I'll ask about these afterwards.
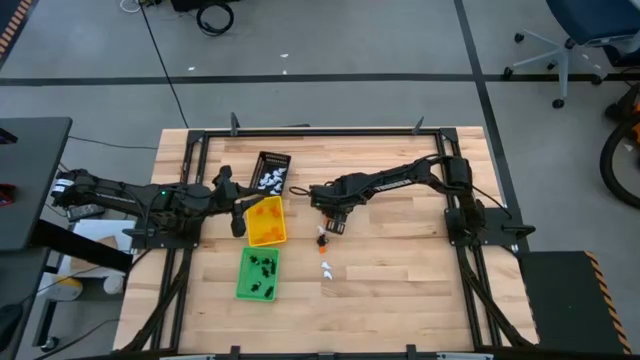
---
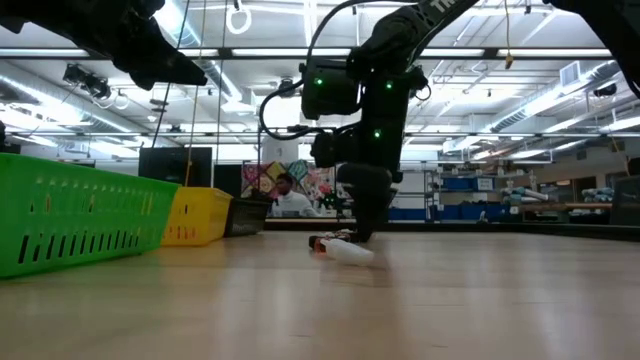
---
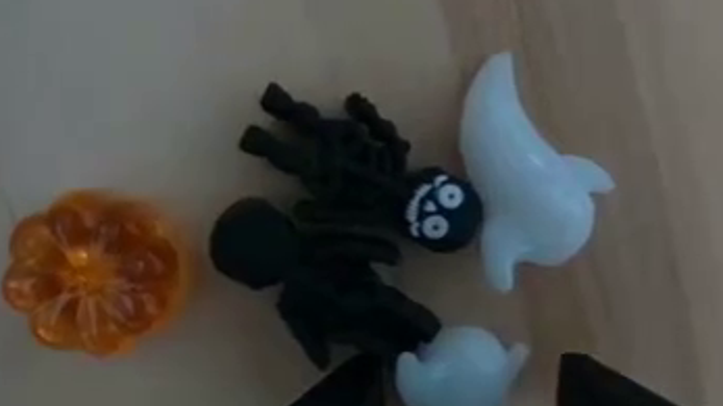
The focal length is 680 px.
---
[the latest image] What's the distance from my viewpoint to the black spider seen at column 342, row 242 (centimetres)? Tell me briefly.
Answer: The black spider seen at column 342, row 242 sits about 9.6 centimetres away.
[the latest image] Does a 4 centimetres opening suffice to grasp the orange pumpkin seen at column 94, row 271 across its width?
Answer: Yes
